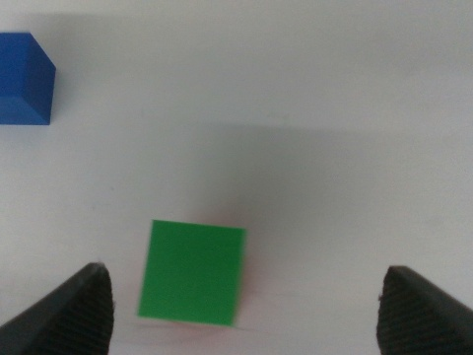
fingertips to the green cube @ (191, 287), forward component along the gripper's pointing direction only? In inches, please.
3.6in
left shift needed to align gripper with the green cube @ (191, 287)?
Yes
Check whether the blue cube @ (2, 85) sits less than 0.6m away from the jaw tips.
Yes
